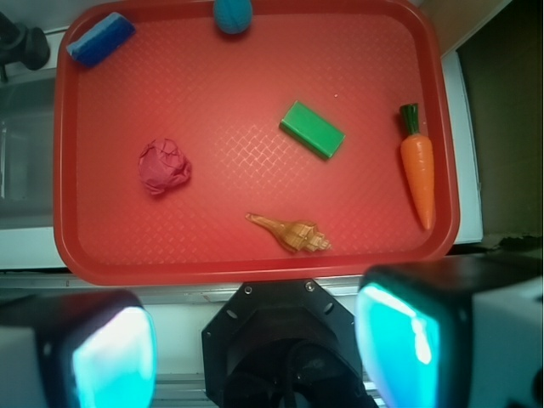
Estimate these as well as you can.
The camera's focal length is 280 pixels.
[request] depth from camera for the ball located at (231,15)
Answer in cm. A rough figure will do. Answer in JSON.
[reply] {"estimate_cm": 27}
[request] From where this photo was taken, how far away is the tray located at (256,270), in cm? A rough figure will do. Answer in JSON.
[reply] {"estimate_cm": 27}
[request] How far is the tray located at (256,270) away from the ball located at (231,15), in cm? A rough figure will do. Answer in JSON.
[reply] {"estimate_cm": 25}
